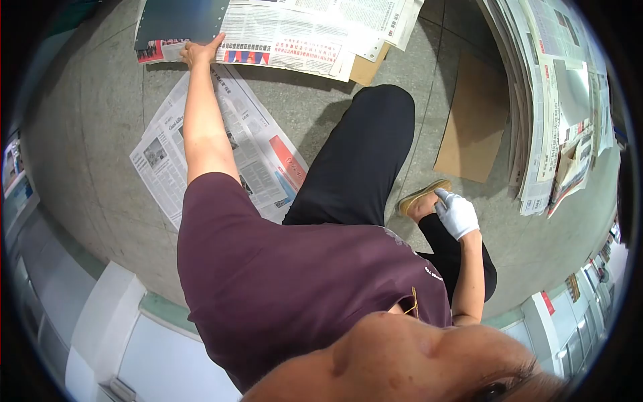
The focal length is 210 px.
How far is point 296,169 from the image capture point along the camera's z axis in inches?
28.33

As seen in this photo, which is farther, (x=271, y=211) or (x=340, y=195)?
(x=271, y=211)

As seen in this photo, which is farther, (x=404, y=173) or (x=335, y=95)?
(x=404, y=173)

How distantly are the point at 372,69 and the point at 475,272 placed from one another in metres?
0.537

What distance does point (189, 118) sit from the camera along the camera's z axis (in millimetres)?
284

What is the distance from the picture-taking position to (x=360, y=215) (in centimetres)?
41.2

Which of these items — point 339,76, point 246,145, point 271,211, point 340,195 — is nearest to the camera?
point 340,195

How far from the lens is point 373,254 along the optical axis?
0.754ft

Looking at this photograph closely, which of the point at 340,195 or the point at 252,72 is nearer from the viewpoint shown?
the point at 340,195

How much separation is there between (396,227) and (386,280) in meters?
0.682

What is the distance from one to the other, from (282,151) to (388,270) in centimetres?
56.5

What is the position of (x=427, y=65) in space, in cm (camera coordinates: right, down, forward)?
(35.6, -43.3, 50.4)

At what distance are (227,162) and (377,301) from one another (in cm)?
25.6

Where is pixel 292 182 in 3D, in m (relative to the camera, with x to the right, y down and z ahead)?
(-0.094, -0.053, 0.747)

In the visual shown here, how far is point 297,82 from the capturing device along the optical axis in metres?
0.567

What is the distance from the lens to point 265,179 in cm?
74.5

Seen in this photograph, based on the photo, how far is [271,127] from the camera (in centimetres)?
64.3

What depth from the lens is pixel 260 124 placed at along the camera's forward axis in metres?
0.637

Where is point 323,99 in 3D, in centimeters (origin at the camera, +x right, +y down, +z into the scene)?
(1.7, -30.5, 59.1)

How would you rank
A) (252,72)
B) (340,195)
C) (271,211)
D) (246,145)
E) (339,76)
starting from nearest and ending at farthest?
1. (340,195)
2. (339,76)
3. (252,72)
4. (246,145)
5. (271,211)

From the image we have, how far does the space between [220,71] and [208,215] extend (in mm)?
598

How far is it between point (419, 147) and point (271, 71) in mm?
565

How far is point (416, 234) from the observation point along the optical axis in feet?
2.846
